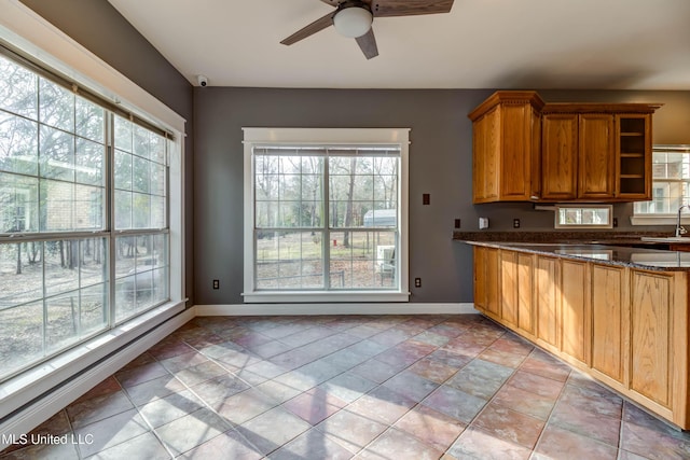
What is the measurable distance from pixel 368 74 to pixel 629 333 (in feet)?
9.94

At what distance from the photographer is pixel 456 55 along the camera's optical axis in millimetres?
2758

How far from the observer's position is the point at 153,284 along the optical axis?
2791 mm

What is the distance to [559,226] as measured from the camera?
11.5ft

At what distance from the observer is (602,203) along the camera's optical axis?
349cm

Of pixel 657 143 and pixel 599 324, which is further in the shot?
pixel 657 143

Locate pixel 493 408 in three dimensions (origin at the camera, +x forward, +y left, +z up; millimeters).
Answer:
(1704, -874, -1056)

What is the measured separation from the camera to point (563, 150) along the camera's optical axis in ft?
10.4

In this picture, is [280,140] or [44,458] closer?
[44,458]

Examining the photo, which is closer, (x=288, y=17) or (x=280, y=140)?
(x=288, y=17)

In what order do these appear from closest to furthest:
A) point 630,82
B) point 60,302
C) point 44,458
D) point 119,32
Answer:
1. point 44,458
2. point 60,302
3. point 119,32
4. point 630,82

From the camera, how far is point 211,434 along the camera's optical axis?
148 centimetres

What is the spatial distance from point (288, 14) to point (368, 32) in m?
0.67

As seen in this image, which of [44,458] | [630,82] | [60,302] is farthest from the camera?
[630,82]

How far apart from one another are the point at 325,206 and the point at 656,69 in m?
3.80

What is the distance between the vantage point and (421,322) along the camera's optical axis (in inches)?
124

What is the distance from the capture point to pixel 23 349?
5.29 feet

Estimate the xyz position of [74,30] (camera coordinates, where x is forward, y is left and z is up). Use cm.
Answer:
(179, 167, 124)

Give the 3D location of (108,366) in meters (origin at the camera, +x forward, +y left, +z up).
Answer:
(2.05, 1.68, -0.97)

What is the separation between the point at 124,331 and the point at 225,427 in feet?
4.21

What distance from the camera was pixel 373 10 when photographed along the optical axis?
6.14ft

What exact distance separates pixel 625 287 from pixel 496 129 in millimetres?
1879

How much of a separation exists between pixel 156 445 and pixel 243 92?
329 centimetres
